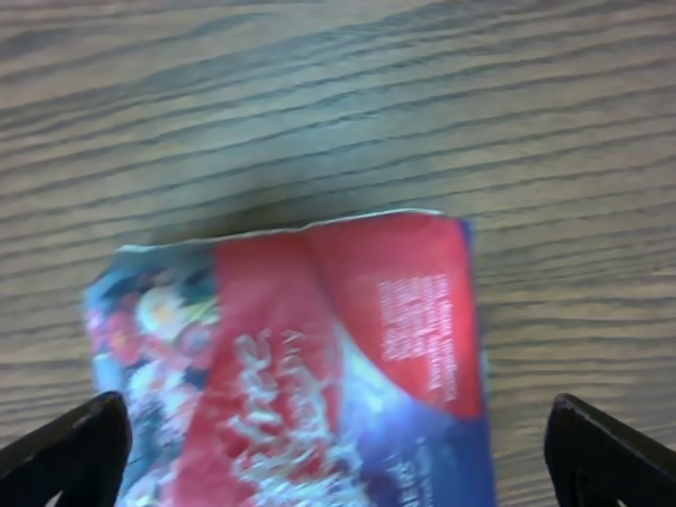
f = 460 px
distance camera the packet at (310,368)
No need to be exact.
5 inches

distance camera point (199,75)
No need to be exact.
7 inches

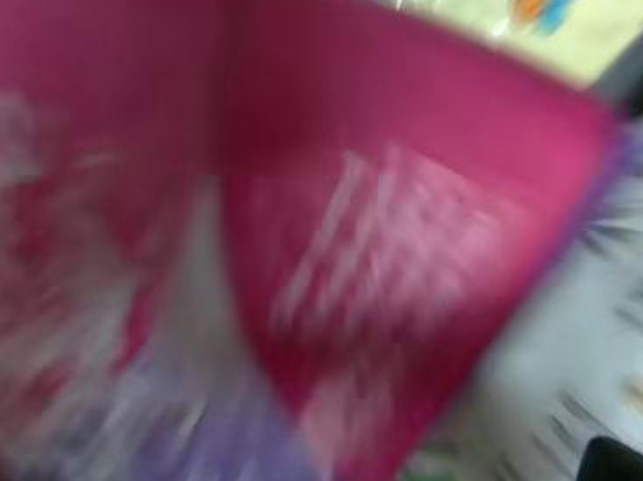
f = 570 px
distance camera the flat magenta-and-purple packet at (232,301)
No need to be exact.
5 inches

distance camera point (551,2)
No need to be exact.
5 inches

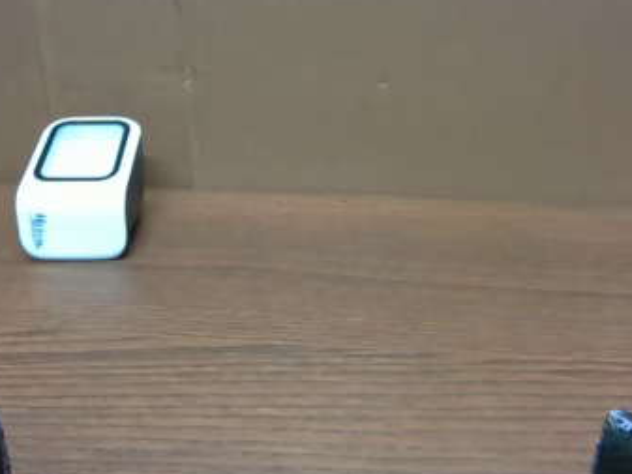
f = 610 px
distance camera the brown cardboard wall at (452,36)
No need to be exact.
22 inches

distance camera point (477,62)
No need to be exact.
22 inches

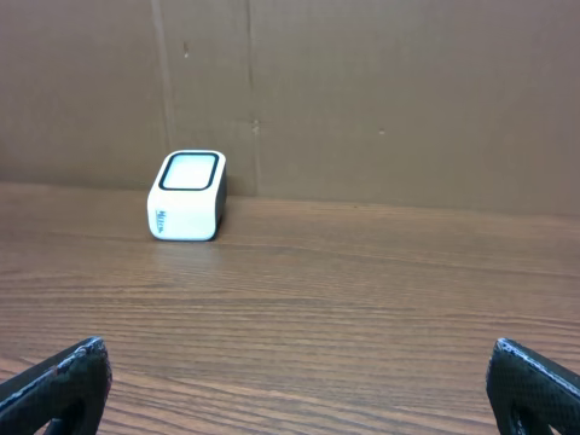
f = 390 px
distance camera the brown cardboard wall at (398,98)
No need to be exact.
22 inches

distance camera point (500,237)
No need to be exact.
20 inches

